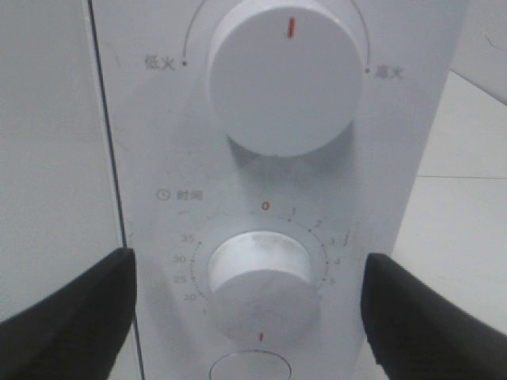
Relative to the jaws and in their own frame, the larger knob @ x=285, y=79 is 0.7 centimeters right, 6.0 centimeters up and 0.9 centimeters back.
